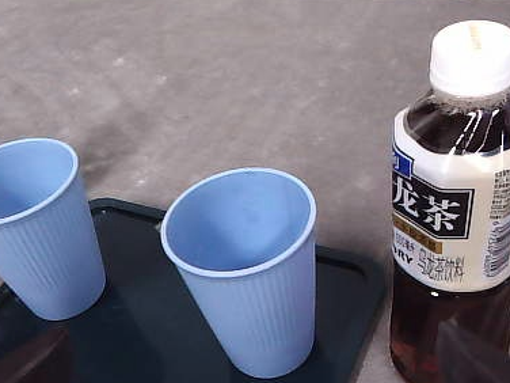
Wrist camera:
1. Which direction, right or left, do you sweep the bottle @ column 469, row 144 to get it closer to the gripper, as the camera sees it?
Left
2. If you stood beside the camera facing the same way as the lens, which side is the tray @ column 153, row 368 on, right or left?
Left
